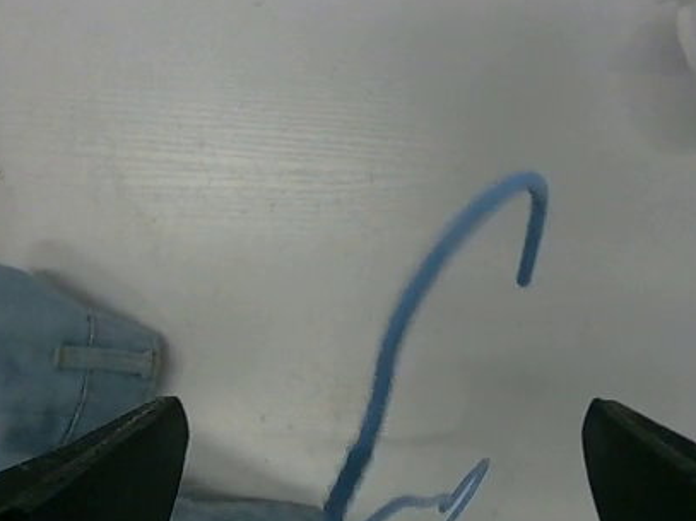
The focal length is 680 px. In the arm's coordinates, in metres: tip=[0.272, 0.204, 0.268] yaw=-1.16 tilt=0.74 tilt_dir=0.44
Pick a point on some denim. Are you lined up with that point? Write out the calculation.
Denim: pixel (40, 368)
Where the gripper would land, going straight down: (388, 293)
Offset right in the image ≈ -0.187 m
Offset up in the image ≈ -0.035 m
Image right, in the arm's axes = (cos(yaw), sin(yaw)) = (cos(-1.16), sin(-1.16)) = (0.399, -0.917)
Image up, in the arm's axes = (-sin(yaw), cos(yaw)) = (0.917, 0.399)
Move = offset right × image right + offset up × image up = -0.187 × (0.399, -0.917) + (-0.035) × (0.917, 0.399) = (-0.107, 0.158) m
Goal = tip + move = (0.272, 0.204) + (-0.107, 0.158) = (0.165, 0.362) m
Distance to move = √((-0.107)² + 0.158²) = 0.191 m
Lined up (within 0.02 m)? 0.191 ≥ 0.02, so no
